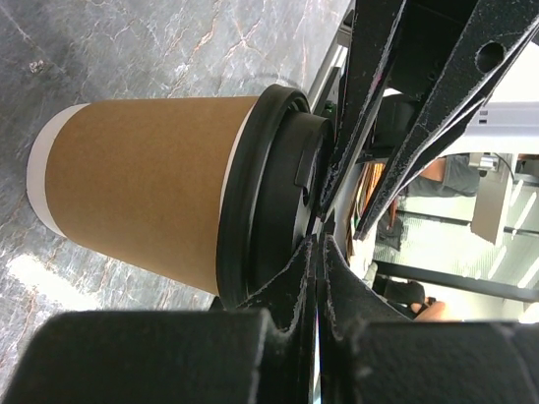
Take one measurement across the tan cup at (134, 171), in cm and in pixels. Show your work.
Physical size ≈ 6.2 cm
Opposite edges: (116, 258), (149, 100)
Apparent size = √((149 - 116)² + (258 - 100)²) = 161 px
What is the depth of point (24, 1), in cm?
13.5
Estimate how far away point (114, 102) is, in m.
0.153
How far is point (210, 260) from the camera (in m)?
0.121
